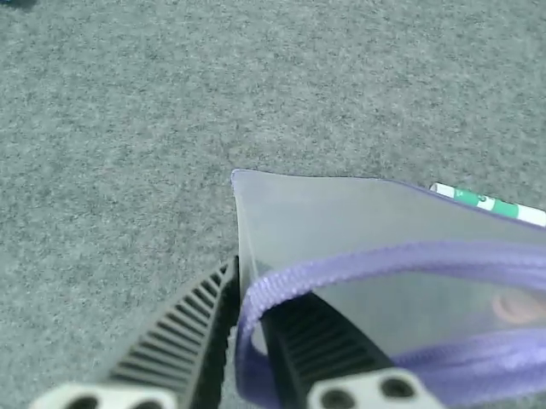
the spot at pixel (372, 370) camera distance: 8.2 cm
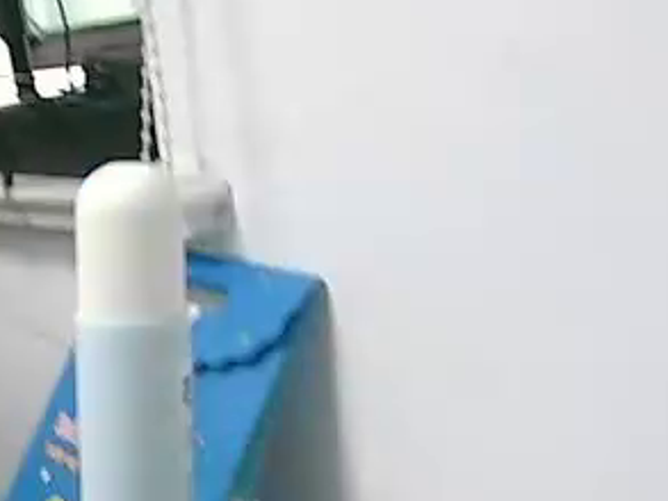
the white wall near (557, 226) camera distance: 51.5 cm
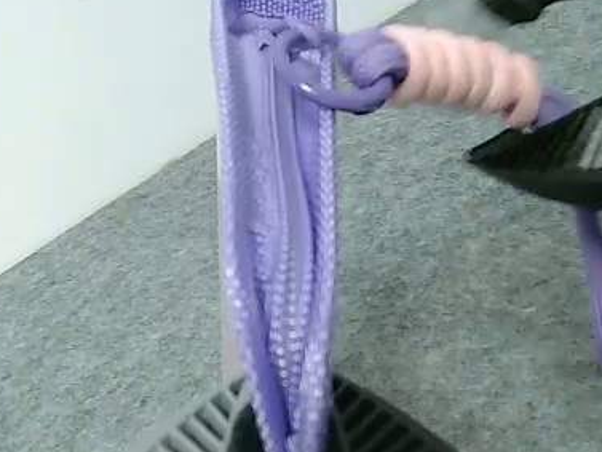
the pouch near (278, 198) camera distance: 12.2 cm
